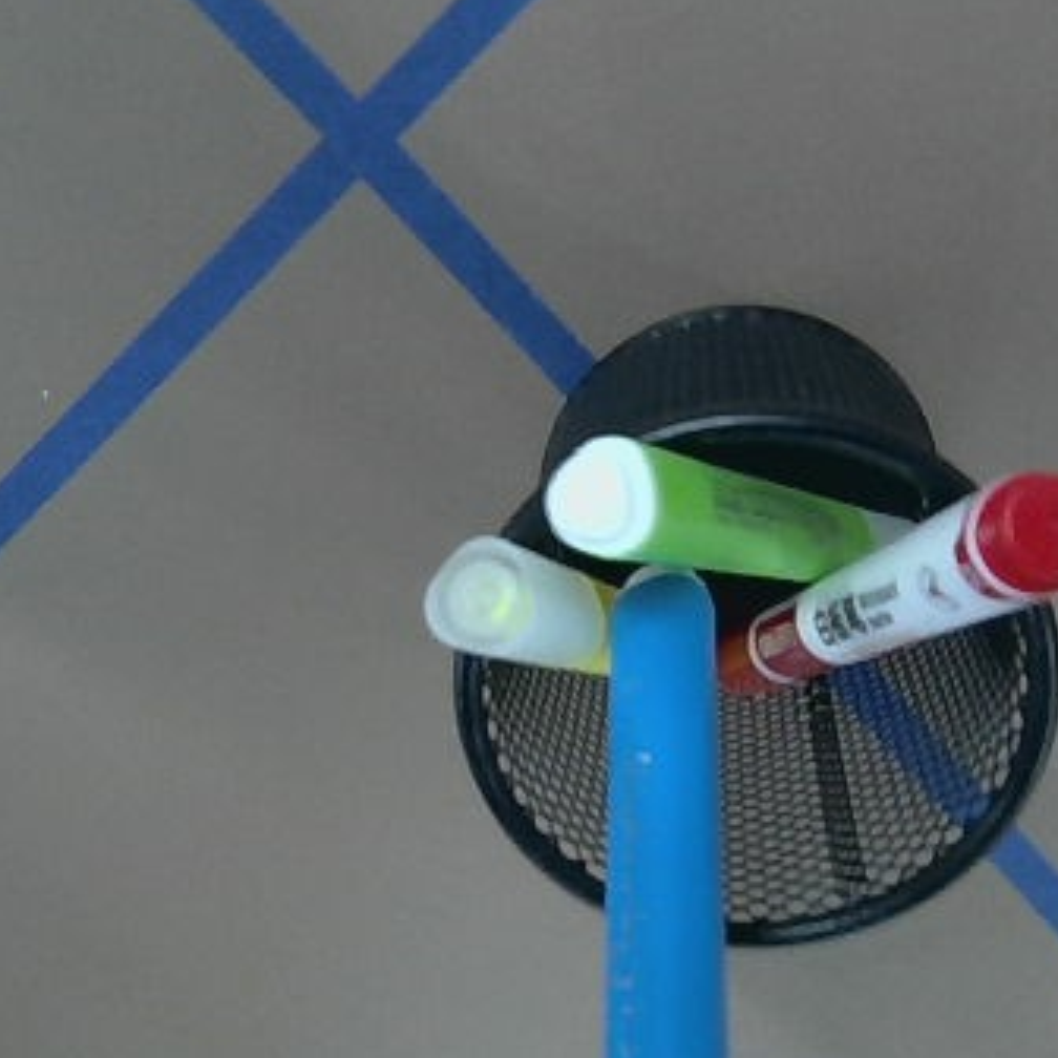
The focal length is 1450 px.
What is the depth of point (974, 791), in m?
0.232
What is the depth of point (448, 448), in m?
0.305
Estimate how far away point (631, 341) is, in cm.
28.8
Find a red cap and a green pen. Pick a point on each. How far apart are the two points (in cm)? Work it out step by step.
Red cap: at (1040, 517), depth ≈ 17.0 cm
Green pen: at (637, 502), depth ≈ 18.6 cm
Offset in the image plane ≈ 4.6 cm
Depth offset = 18.6 - 17.0 = 1.6 cm
Total distance = √(offset in the image plane² + depth offset²) = √(4.6² + 1.6²) = 4.9 cm
